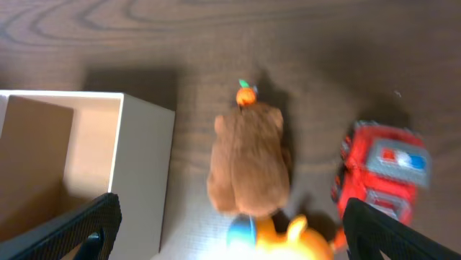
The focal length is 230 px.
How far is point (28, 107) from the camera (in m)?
0.30
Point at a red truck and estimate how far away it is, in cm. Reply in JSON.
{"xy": [382, 175], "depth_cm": 18.5}
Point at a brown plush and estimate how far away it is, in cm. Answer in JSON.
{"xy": [248, 183], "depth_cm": 20.6}
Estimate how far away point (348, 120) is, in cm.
25.5
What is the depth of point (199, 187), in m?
0.29
